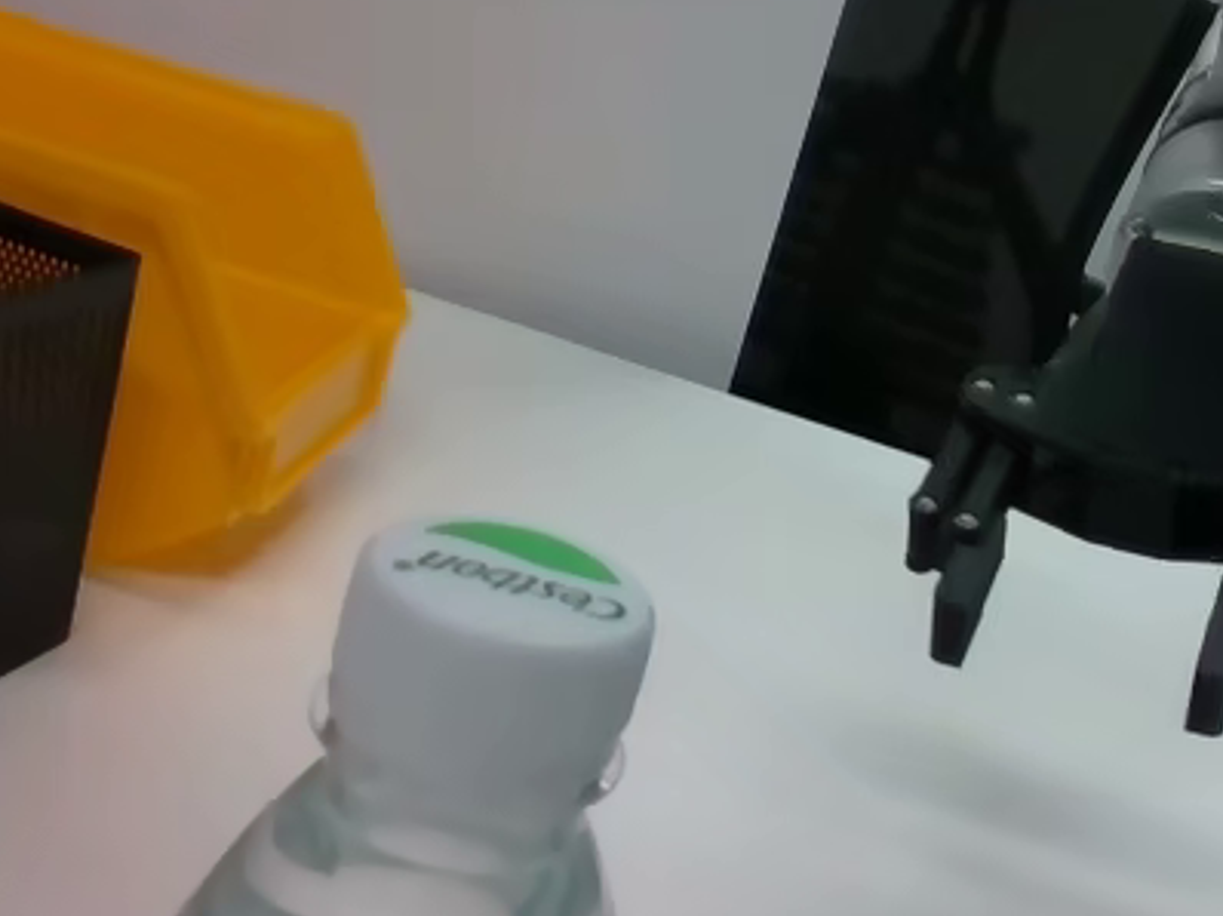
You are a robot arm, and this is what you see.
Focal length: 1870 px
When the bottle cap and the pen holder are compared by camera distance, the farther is the pen holder.
